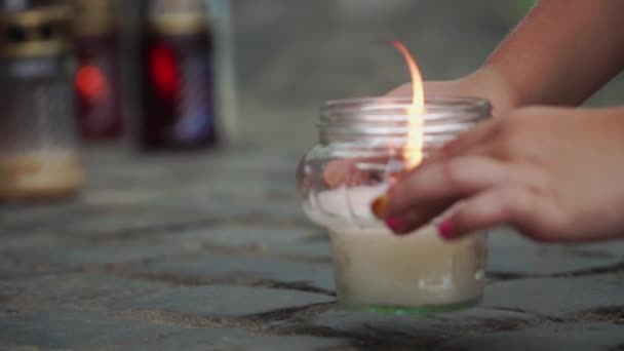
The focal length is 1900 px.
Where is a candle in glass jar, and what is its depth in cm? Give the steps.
Location: (396, 258)
Endpoints: (306, 210), (480, 293)
Span in pixels = √((480 − 306)² + (293 − 210)²) = 193 px
True span ≈ 7.6 cm
Distance = focal length × true span ÷ span in pixels = 1900 × 7.6 ÷ 193 = 74.8 cm
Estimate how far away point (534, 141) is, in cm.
65.6
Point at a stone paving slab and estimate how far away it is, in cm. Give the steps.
Location: (225, 300)
Endpoints: (112, 304), (332, 298)
Span in pixels = √((332 − 112)² + (304 − 298)²) = 220 px
True span ≈ 9.9 cm
Distance = focal length × true span ÷ span in pixels = 1900 × 9.9 ÷ 220 = 85.5 cm
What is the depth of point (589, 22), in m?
0.848
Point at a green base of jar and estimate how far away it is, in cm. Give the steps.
Location: (416, 309)
Endpoints: (345, 308), (480, 302)
Span in pixels = √((480 − 345)² + (308 − 302)²) = 135 px
True span ≈ 5.4 cm
Distance = focal length × true span ÷ span in pixels = 1900 × 5.4 ÷ 135 = 76.0 cm
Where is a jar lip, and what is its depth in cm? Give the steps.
Location: (406, 104)
Endpoints: (322, 106), (491, 106)
Span in pixels = 491 − 322 = 169 px
True span ≈ 6.6 cm
Distance = focal length × true span ÷ span in pixels = 1900 × 6.6 ÷ 169 = 74.2 cm
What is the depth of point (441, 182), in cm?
65.0
